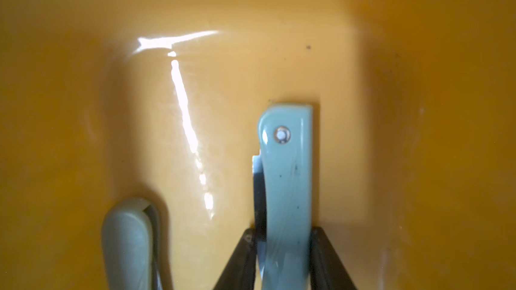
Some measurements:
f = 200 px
Question: In the wrist view, how should the gripper be shifted to sit in line with the light-blue folded fruit knife at (287, 171)? Use a full sentence.
Answer: To line the gripper up with the light-blue folded fruit knife at (287, 171), it should move 0.3 cm right and 3.7 cm up.

Question: Estimate the camera's range to the light-blue folded fruit knife at (287, 171). Use a full sentence.
Answer: The z-distance from the camera to the light-blue folded fruit knife at (287, 171) is 8.1 cm.

